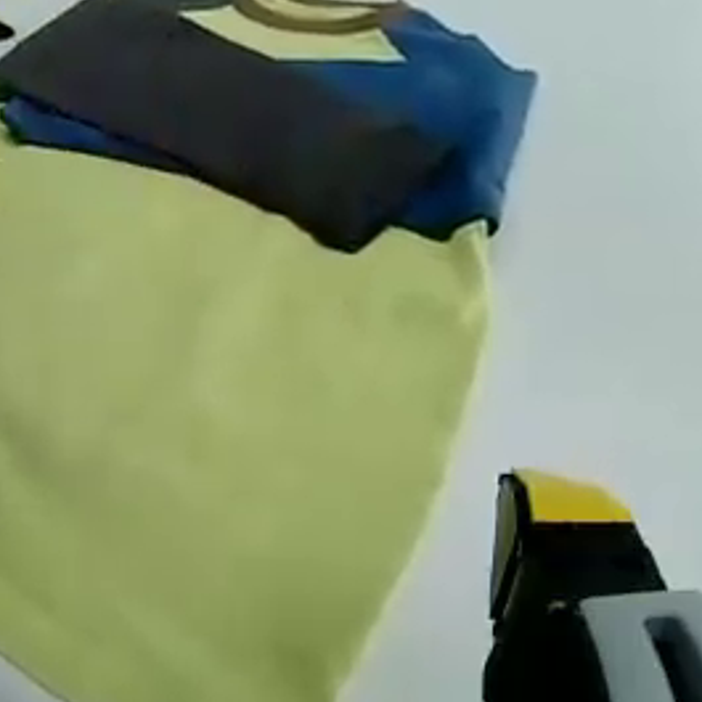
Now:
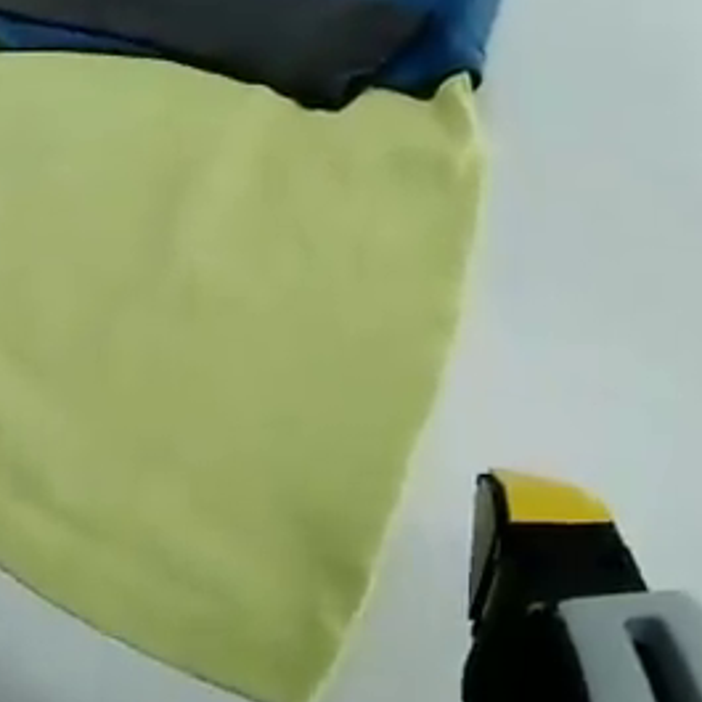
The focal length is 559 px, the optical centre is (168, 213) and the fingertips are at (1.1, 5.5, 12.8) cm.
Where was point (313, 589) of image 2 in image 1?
[284, 699]
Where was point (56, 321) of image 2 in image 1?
[68, 441]
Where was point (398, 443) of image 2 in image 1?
[377, 587]
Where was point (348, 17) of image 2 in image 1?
[372, 142]
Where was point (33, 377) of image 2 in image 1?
[42, 489]
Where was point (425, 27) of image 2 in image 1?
[447, 161]
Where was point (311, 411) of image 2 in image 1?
[300, 550]
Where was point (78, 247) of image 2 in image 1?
[92, 371]
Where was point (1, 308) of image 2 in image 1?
[15, 420]
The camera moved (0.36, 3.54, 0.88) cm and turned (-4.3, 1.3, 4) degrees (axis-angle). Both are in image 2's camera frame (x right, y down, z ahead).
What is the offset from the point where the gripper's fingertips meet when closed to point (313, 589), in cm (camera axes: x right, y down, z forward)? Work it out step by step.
Match in image 1: (284, 699)
Lens distortion: too large to triangulate
Depth ≈ 11.7 cm
Right of the camera ≈ 3.7 cm
Down from the camera ≈ 9.7 cm
From the fingertips = (right, down, depth) − fingertips = (3.7, 9.7, 11.7) − (1.1, 5.5, 12.8) = (2.6, 4.2, -1.1) cm
If I closed now, would that point be between the fingertips? no
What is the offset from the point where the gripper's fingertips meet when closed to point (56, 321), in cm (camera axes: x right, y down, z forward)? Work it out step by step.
Match in image 1: (68, 441)
Lens distortion: too large to triangulate
Depth ≈ 18.5 cm
Right of the camera ≈ -3.8 cm
Down from the camera ≈ 3.7 cm
From the fingertips = (right, down, depth) − fingertips = (-3.8, 3.7, 18.5) − (1.1, 5.5, 12.8) = (-4.9, -1.8, 5.7) cm
If I closed now, would that point be between the fingertips? no
